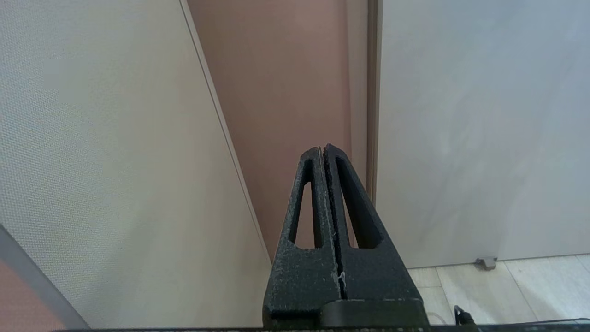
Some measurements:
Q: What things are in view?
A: There is a black two-fingered gripper, pale panels, a pinkish-brown surface, a light floor, a small grey piece at a panel's bottom edge and a dark cable.
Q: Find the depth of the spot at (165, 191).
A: Estimated at 0.357 metres.
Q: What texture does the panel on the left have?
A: It has a fine, dotted or woven-looking texture.
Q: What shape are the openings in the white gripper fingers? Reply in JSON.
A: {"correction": "the gripper fingers are black, not white", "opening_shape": "long and narrow, roughly triangular"}
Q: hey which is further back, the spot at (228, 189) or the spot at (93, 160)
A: The spot at (228, 189) is deeper.
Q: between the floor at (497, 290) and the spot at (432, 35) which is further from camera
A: The floor at (497, 290) is farther.
